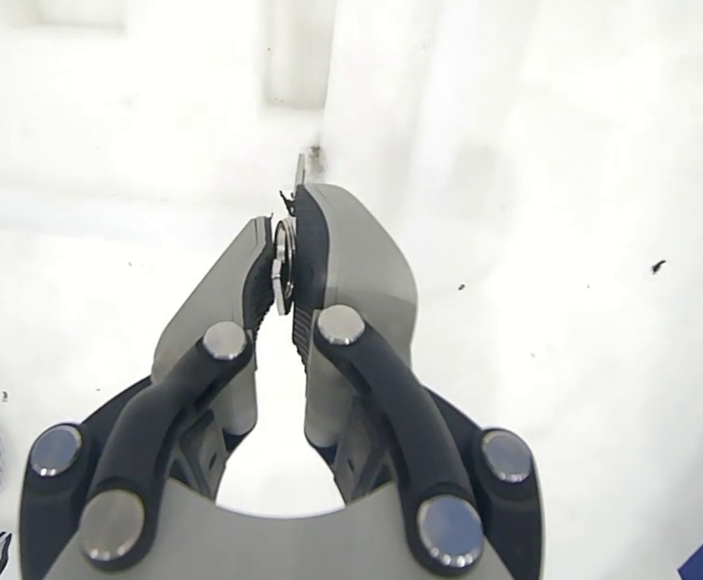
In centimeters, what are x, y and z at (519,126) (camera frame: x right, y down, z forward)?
(7.0, -6.9, 18.9)

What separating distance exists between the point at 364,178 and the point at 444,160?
36 mm

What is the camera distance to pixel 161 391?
76 mm

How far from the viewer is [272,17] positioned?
0.14 meters

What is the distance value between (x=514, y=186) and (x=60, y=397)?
0.32 meters

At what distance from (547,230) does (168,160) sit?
17.8 centimetres

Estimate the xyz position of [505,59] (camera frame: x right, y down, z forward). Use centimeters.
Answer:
(6.1, -9.1, 17.2)

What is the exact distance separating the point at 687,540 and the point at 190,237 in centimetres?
43.0

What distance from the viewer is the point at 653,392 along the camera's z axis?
28.1cm

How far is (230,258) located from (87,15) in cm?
11.8

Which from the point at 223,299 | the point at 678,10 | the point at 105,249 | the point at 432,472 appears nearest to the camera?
the point at 432,472

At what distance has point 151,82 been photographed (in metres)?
0.16

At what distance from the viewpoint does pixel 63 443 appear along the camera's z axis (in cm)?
7.2

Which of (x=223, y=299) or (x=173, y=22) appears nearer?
(x=223, y=299)

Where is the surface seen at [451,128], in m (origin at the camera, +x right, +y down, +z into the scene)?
(0.041, -0.068, 0.188)

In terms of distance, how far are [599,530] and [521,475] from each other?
0.36 m

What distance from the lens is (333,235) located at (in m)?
0.10

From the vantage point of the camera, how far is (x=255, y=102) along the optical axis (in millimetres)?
167

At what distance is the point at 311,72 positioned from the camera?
0.16 metres

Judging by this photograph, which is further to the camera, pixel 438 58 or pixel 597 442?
pixel 597 442

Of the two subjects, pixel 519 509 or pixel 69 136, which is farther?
pixel 69 136

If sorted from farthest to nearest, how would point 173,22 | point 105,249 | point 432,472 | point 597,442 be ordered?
point 597,442 > point 105,249 > point 173,22 > point 432,472

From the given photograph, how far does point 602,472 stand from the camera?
325 mm
